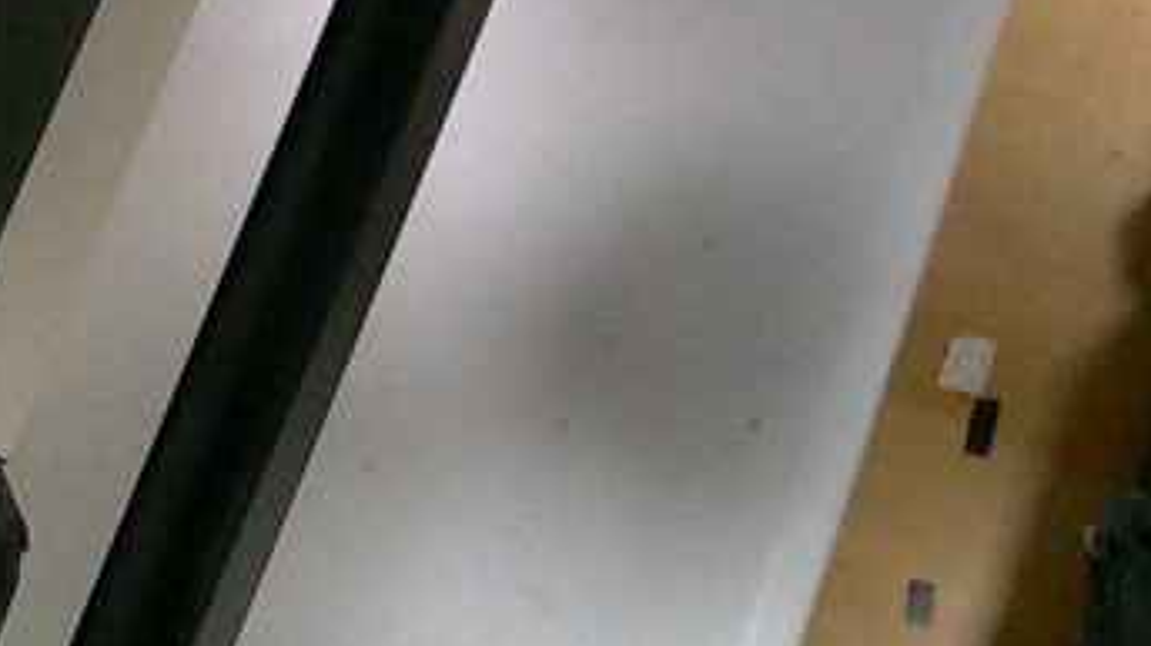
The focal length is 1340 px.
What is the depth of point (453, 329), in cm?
25.1
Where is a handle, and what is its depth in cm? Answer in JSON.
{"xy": [309, 215], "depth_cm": 9.2}
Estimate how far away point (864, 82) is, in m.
0.243
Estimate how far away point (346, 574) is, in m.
0.248
